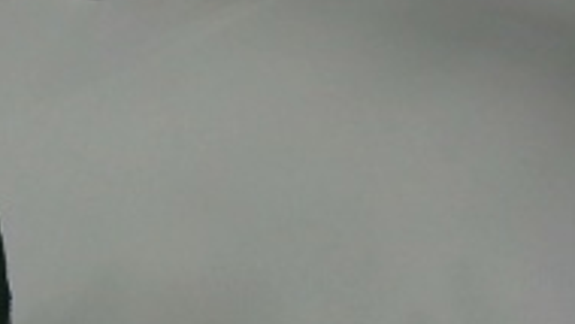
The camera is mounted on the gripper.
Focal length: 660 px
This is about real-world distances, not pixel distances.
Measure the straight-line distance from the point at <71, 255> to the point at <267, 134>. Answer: 82 mm
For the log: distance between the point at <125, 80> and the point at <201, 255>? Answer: 83 mm
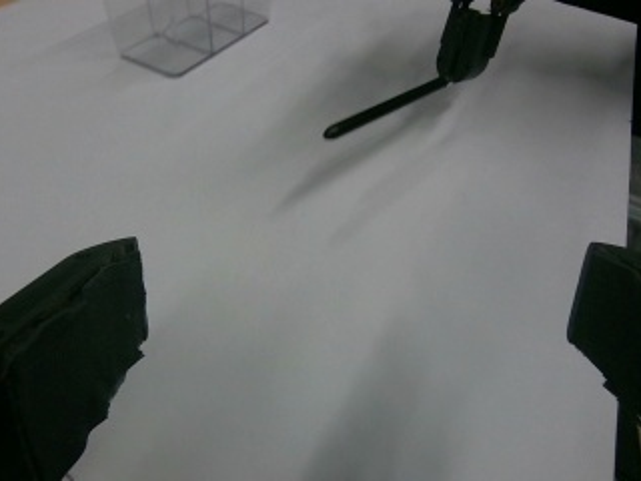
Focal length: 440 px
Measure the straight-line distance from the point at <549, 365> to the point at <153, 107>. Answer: 277 mm
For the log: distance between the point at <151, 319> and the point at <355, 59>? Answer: 266 mm
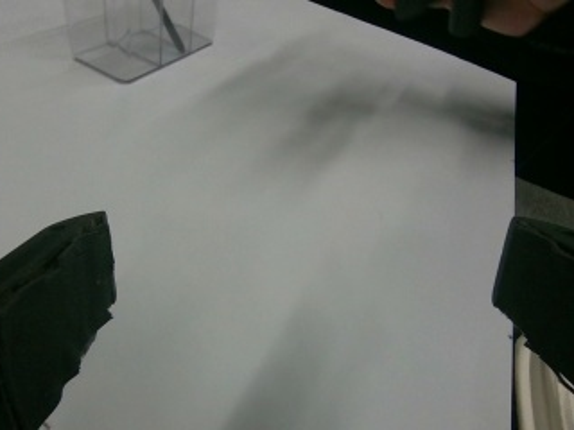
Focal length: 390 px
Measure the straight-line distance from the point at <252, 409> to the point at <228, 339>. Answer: 32 mm
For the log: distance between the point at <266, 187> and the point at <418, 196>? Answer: 115 mm
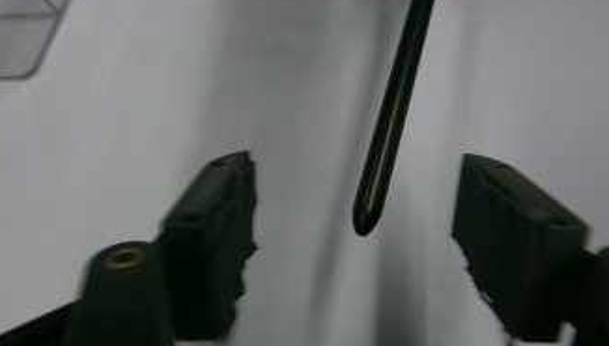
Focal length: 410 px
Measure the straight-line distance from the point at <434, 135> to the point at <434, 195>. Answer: 26 mm
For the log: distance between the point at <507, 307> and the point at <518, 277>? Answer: 8 mm
